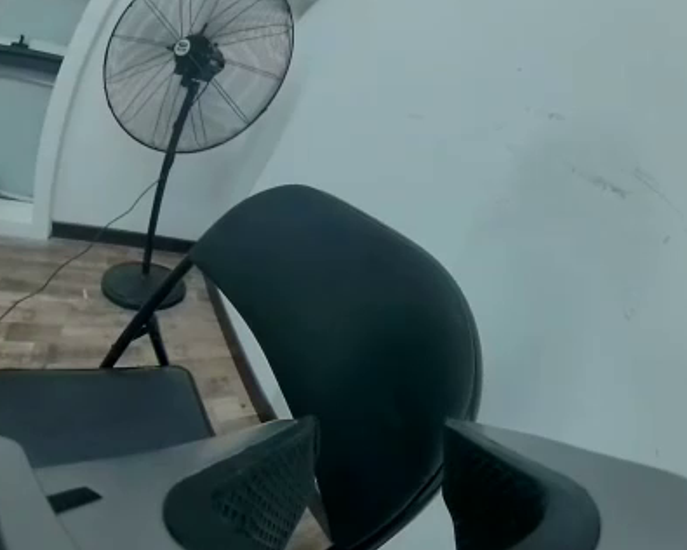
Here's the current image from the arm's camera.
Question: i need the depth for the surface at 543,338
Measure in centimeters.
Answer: 30.0 cm

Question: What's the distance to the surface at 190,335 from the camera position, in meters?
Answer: 1.070 m

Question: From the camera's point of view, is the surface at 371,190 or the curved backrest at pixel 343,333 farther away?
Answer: the surface at 371,190

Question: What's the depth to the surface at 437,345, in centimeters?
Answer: 14.1 cm

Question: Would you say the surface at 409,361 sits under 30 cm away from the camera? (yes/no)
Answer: yes

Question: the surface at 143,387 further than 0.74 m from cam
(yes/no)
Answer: no

